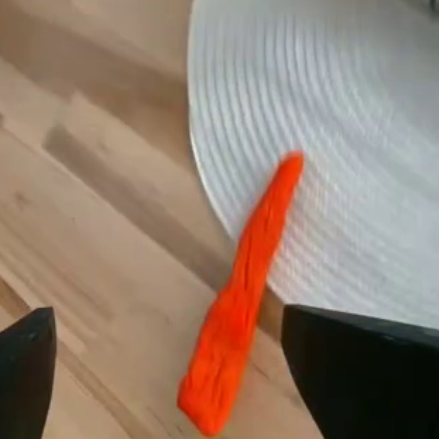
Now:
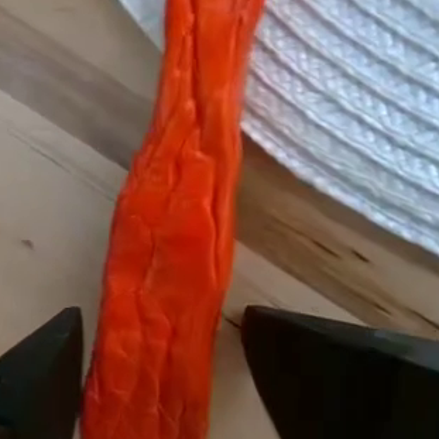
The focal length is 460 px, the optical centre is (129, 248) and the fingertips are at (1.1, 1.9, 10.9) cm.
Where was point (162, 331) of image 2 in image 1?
[219, 363]
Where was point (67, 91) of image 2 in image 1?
[188, 250]
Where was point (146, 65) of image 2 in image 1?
[224, 246]
